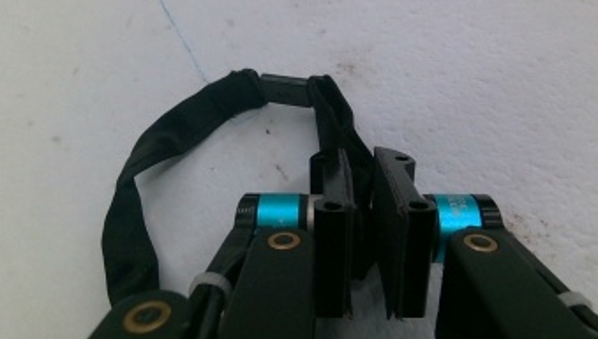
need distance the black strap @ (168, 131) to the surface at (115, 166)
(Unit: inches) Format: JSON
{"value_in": 1.0}
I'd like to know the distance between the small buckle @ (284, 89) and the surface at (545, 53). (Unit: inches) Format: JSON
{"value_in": 3.4}
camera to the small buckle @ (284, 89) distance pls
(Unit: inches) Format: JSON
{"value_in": 5.0}
